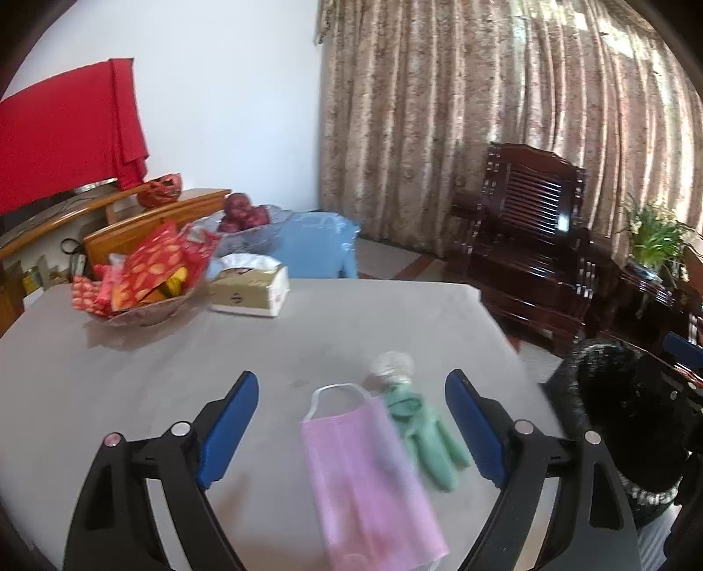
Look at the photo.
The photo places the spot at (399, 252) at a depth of 2.0 m.
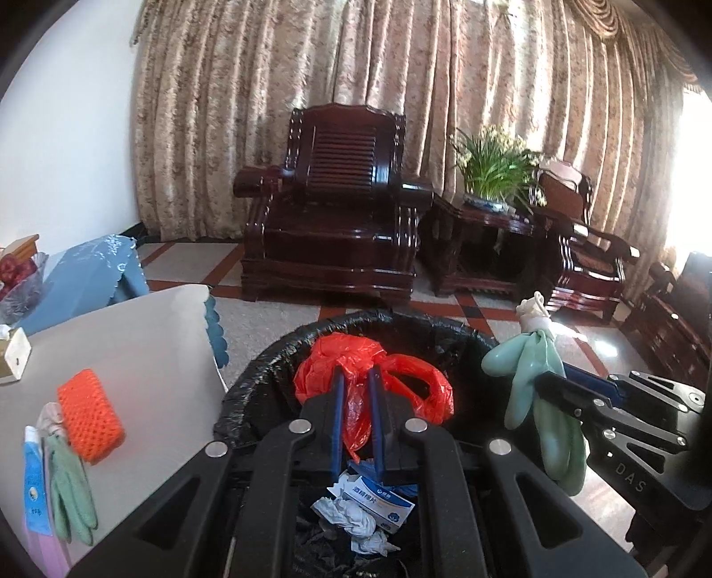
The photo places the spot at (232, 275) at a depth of 1.4 m.
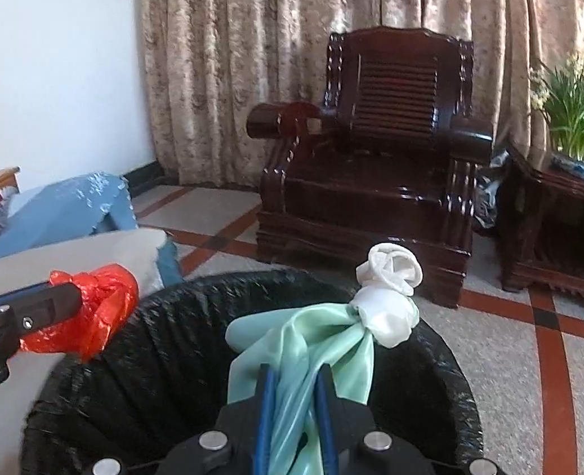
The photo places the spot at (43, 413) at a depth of 0.2 m.
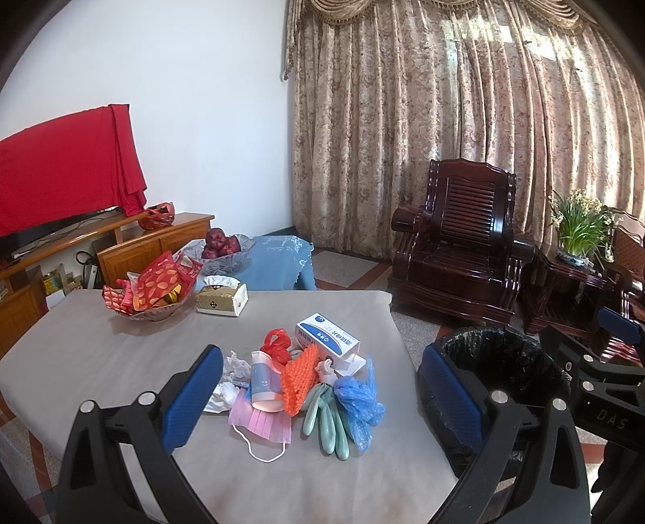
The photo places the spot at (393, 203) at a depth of 2.0 m.
